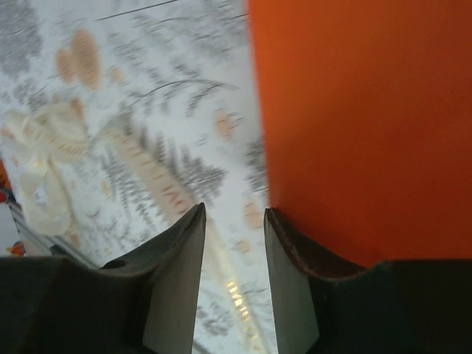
How far must I translate sideways so my jaws align with the printed ribbon at pixel (51, 136)? In centimetres, please.
Answer:
18 centimeters to the left
Give the along-axis distance from the fingertip plane to the printed ribbon at pixel (51, 136). In centimetres, please.
Answer:
13 centimeters
